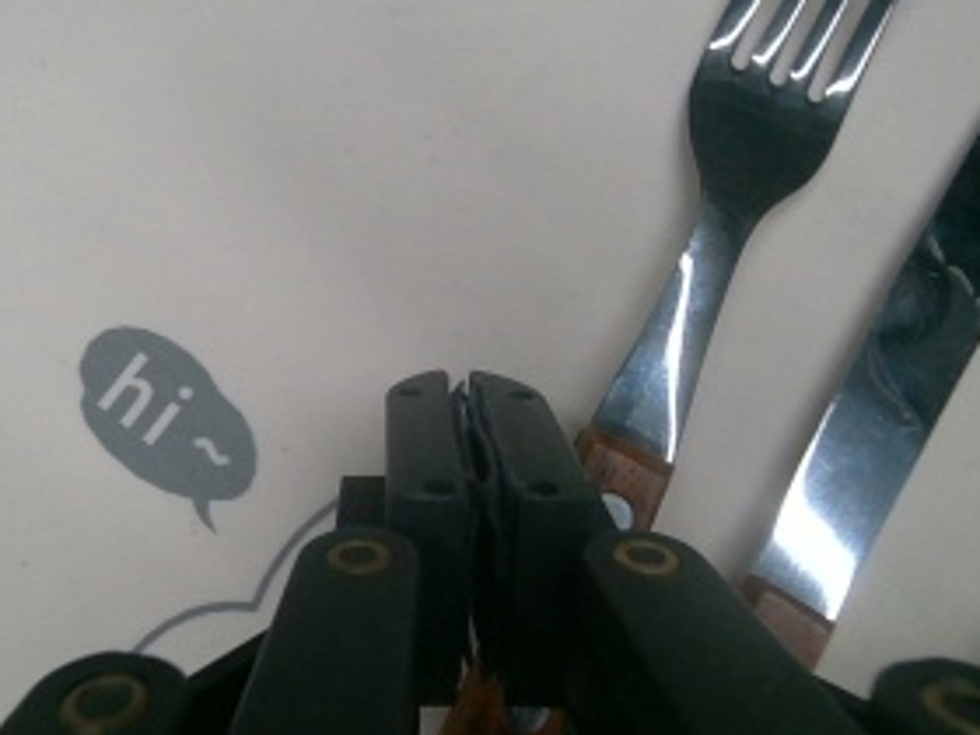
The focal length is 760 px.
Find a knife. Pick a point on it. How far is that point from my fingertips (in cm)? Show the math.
Where the fingertips would meet: pixel (457, 464), depth ≈ 11.2 cm
Knife: pixel (946, 288), depth ≈ 11.2 cm
Forward = object depth - fingertip depth = 11.2 - 11.2 = 0.0 cm
Right of the fingertips ≈ 7.3 cm
Down from the fingertips ≈ -2.6 cm
Straight-line distance = sqrt(forward^2 + right^2 + down^2) = sqrt(0.0^2 + 7.3^2 + (-2.6)^2) = 7.7 cm
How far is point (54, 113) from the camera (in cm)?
12.1
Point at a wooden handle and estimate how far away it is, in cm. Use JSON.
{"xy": [792, 621], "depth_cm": 9.9}
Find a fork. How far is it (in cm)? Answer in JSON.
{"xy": [761, 124], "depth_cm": 11.9}
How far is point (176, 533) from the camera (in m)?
0.111
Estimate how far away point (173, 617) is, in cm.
10.9
